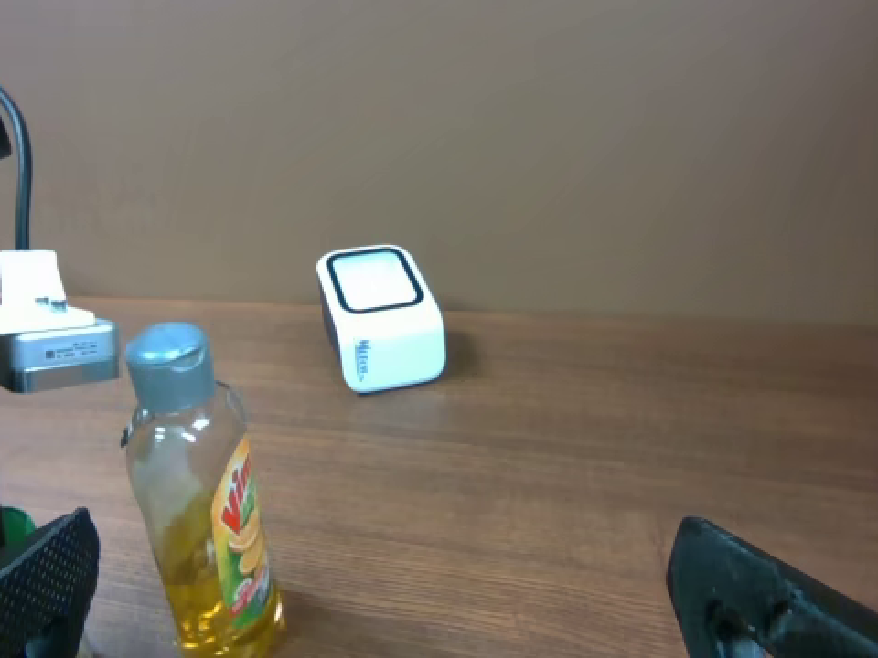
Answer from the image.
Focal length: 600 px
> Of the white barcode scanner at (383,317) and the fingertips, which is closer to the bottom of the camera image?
the fingertips
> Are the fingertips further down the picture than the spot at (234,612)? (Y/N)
N
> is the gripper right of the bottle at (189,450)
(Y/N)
Y
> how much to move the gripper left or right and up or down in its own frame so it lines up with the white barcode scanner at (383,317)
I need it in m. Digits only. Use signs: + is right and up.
[-0.003, -0.122]
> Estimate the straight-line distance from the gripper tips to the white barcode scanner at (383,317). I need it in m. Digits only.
0.391
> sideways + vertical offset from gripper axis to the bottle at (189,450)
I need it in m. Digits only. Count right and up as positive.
[-0.075, -0.066]
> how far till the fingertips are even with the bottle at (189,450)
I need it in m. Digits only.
0.114
